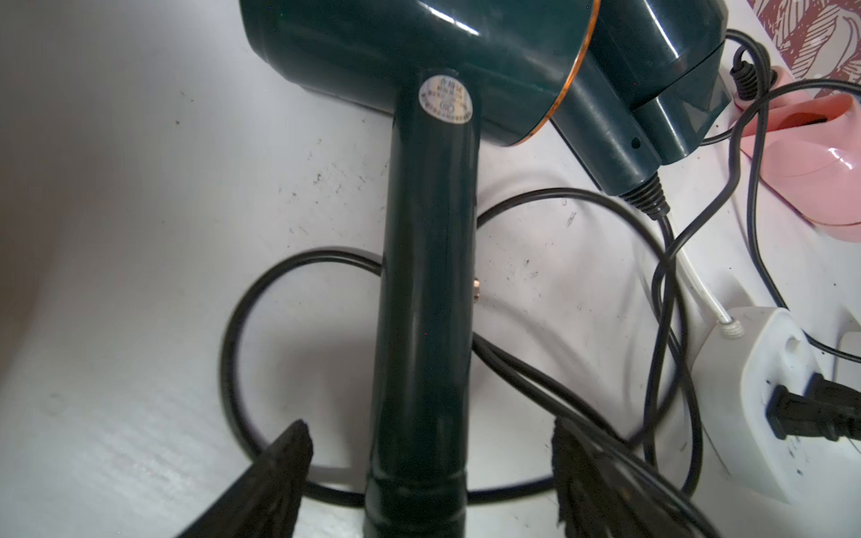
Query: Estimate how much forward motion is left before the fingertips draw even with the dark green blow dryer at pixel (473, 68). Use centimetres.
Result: 5.7 centimetres.
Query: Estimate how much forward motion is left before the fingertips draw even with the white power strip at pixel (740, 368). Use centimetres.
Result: 7.5 centimetres.
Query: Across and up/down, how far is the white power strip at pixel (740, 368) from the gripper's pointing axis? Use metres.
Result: Right: 0.190 metres / down: 0.049 metres.
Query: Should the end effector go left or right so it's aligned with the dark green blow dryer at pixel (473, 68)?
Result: Right.
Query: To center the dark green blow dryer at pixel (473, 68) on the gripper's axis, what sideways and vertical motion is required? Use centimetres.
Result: Right: 1.5 centimetres / up: 9.7 centimetres.
